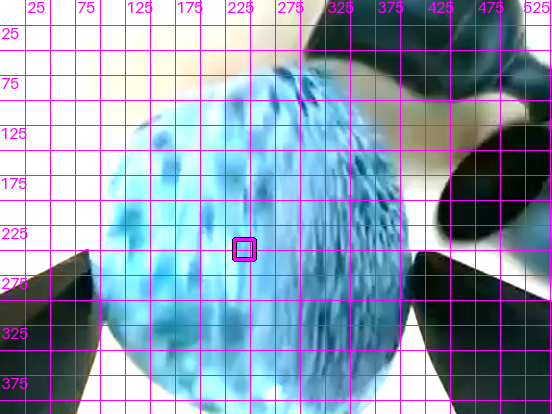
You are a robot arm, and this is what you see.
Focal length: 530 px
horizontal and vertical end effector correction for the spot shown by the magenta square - Left 5 millimeters and up 19 millimeters.
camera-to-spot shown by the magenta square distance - 79 millimeters.
